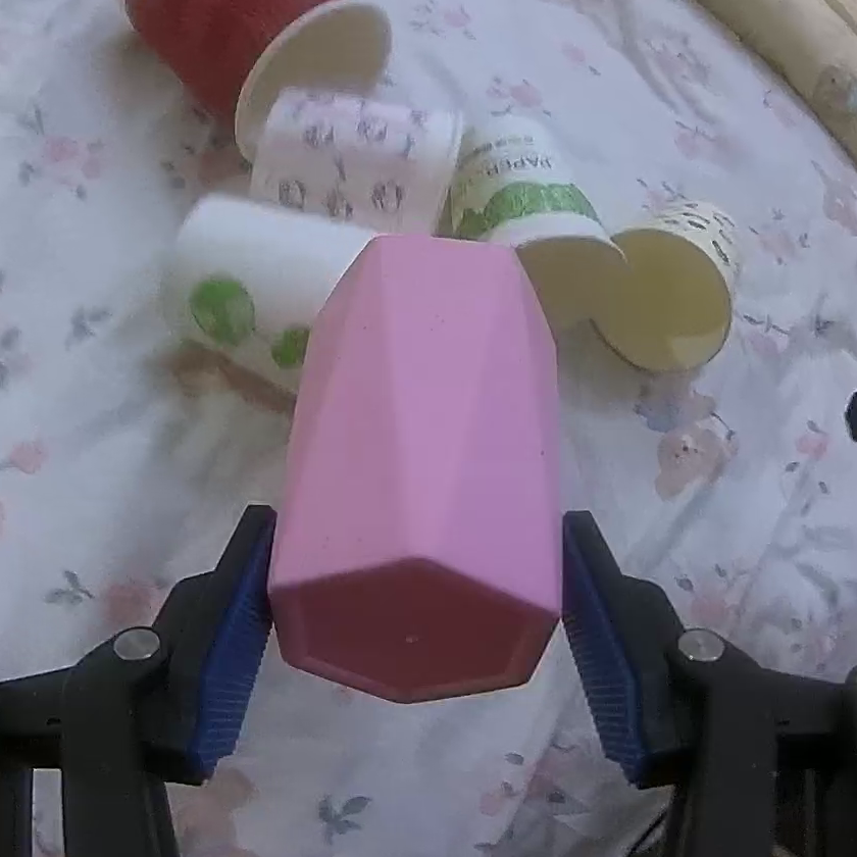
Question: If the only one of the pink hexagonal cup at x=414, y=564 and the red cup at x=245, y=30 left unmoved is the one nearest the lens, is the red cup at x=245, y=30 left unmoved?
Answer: no

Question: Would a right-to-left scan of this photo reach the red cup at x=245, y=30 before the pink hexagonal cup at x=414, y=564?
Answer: no

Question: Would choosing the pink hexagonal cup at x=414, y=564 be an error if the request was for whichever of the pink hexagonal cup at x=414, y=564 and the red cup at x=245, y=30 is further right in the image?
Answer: no

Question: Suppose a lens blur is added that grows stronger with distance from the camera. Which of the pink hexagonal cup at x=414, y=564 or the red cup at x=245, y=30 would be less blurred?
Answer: the pink hexagonal cup

